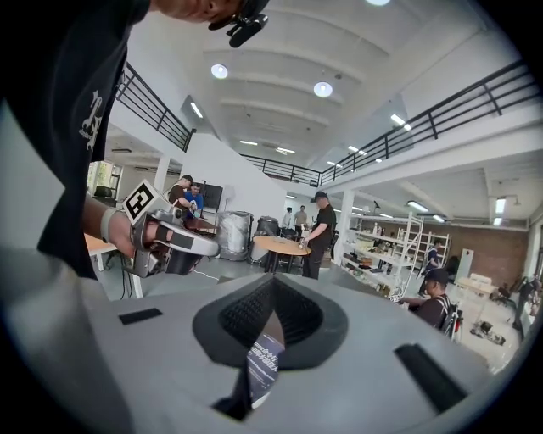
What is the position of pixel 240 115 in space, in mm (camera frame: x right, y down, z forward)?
(-1578, -4578, 5148)

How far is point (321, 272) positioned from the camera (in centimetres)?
300.7

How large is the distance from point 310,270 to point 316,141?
653.0cm

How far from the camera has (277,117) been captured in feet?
16.46

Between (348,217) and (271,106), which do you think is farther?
(271,106)

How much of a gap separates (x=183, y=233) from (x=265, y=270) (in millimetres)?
2432

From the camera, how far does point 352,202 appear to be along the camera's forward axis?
3.55 metres

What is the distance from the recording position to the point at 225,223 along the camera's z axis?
2.59 meters

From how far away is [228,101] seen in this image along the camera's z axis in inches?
162.26

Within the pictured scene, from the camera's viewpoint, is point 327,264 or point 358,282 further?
point 327,264

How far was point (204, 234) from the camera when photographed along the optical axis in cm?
390.8

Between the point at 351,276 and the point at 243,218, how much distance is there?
3.20m

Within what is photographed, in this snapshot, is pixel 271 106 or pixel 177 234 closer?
pixel 177 234

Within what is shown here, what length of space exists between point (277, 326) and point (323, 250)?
1.72 meters

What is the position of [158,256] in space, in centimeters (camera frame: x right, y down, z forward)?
(-21.2, 8.3, 18.0)

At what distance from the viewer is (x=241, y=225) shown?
2.67m

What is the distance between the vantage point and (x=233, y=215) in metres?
2.63
